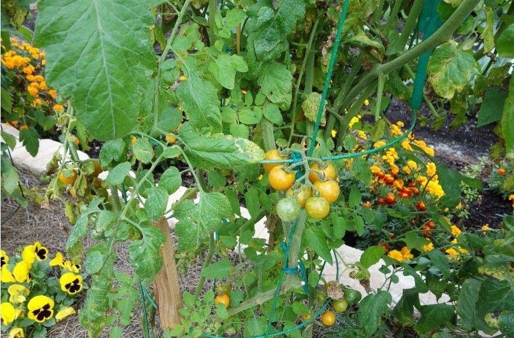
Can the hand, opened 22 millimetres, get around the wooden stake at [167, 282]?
No.
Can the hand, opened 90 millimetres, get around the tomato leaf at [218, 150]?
Yes.
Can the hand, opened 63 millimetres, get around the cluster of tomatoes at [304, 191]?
No.
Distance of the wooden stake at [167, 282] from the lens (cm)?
The wooden stake at [167, 282] sits about 104 centimetres away.
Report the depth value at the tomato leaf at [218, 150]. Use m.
The camera is 0.72 metres from the tomato leaf at [218, 150].
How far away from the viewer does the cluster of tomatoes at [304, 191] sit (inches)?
That's 30 inches.
